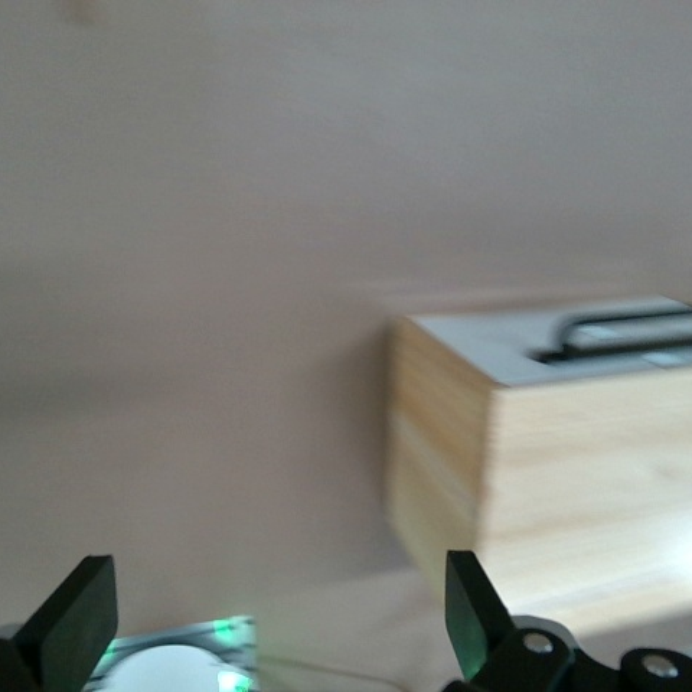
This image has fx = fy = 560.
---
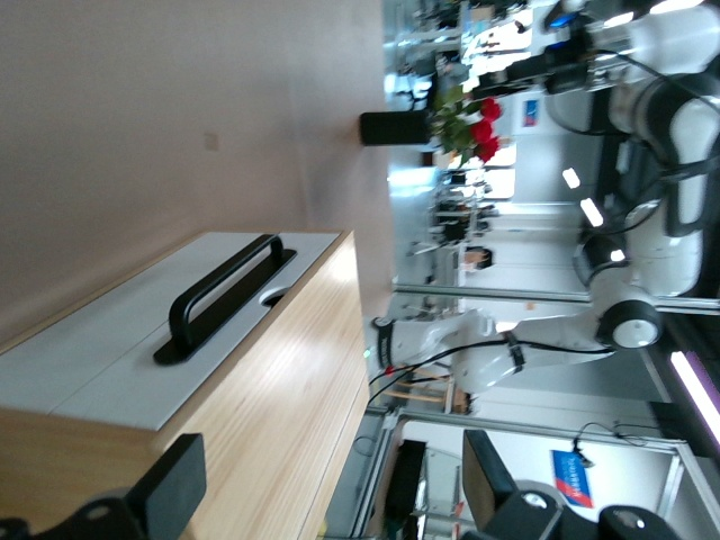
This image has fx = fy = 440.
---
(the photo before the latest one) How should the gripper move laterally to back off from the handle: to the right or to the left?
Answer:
Left.
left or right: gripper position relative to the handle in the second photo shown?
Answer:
Right.
